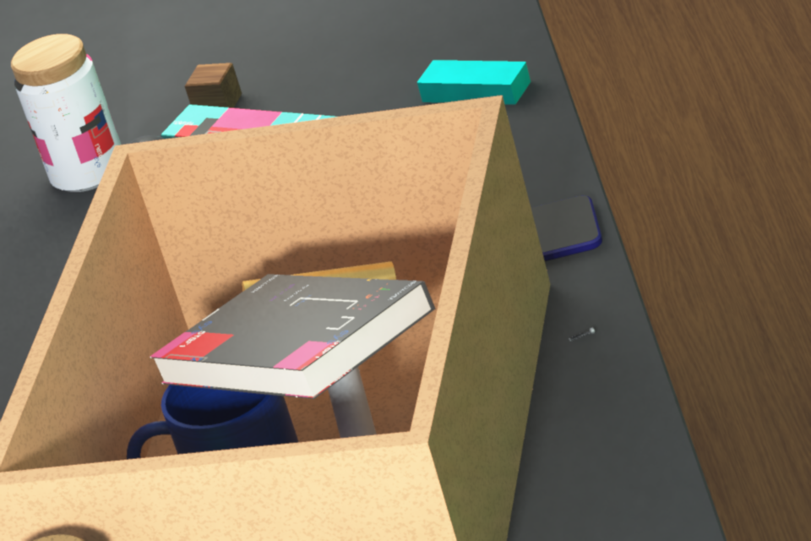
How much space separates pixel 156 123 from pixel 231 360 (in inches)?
25.33

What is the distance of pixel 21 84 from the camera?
234.0 centimetres

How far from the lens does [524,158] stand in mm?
2260

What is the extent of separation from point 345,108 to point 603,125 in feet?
3.87

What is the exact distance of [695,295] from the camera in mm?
3182

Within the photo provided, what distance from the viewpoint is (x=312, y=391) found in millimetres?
1794

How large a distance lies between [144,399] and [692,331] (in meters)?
1.20

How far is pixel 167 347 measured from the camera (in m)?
1.92

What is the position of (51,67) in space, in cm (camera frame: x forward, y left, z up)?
(231.9, 29.6, 17.0)

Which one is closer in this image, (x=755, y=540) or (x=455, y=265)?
(x=455, y=265)

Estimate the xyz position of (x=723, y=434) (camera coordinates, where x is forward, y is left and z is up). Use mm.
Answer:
(2962, -340, -175)

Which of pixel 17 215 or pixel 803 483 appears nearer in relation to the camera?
pixel 17 215

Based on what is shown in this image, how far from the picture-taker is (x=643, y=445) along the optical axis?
1.92 m

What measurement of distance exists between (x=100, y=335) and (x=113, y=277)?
0.06 m

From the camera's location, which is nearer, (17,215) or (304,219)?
(304,219)

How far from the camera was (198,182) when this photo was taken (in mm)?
2077

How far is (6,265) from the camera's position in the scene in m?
2.31
